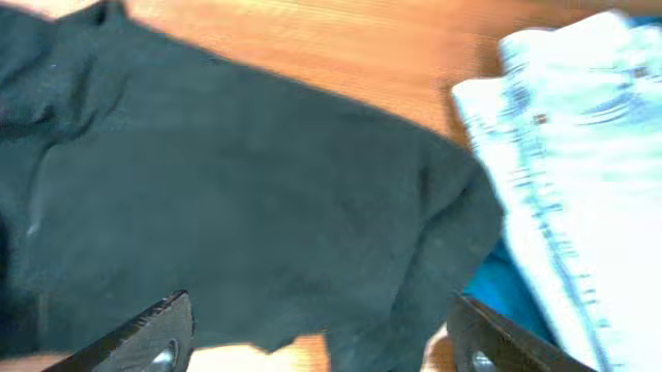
Figure out whether the fabric at pixel column 562, row 119 lies left or right of the hand.
1) left 2) right
2
